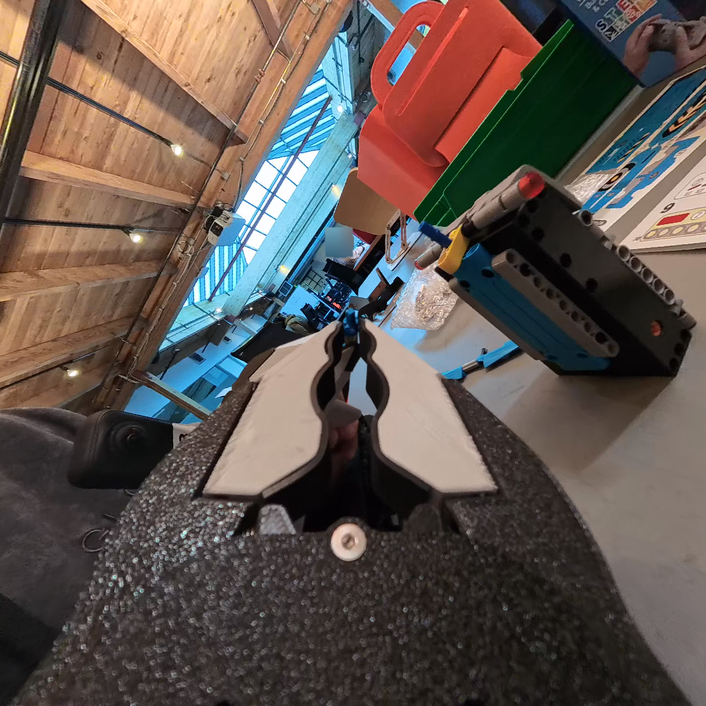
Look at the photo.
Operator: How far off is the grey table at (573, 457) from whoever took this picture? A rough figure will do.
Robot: 15 cm
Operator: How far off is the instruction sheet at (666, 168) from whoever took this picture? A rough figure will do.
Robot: 22 cm
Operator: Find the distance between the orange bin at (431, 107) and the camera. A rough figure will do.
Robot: 53 cm
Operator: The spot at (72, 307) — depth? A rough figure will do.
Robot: 388 cm
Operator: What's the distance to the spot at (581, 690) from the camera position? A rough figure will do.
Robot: 4 cm
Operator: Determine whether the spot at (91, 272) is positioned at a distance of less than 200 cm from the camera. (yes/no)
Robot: no
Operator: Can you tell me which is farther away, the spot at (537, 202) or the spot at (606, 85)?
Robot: the spot at (606, 85)
